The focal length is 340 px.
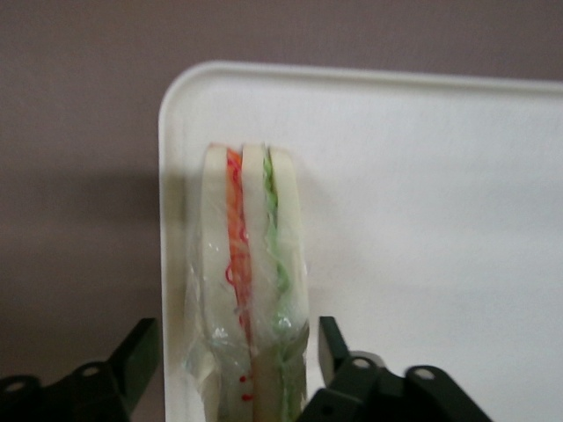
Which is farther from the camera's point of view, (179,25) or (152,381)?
(152,381)

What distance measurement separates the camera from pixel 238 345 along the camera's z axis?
0.146 meters

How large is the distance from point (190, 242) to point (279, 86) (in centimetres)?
10.8

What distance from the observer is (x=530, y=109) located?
0.202 m

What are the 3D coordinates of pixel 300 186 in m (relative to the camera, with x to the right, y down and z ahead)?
(0.010, -0.017, 0.208)

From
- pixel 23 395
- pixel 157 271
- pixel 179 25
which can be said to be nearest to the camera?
pixel 23 395

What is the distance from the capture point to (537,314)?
22.7 cm

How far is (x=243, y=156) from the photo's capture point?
0.647 feet

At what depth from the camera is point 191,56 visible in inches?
7.67

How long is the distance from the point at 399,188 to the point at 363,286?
66mm

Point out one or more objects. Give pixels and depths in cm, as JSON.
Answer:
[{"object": "tray", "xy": [439, 221], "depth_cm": 21.3}, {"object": "sandwich", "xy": [251, 281], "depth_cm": 15.6}]

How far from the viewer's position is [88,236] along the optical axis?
0.700 ft

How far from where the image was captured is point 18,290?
0.219 meters

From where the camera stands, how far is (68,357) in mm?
229

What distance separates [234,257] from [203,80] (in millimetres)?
106

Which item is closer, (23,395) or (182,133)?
(23,395)

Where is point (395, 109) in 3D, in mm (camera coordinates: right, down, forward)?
(66, -63, 201)

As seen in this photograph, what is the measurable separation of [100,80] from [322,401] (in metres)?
0.203
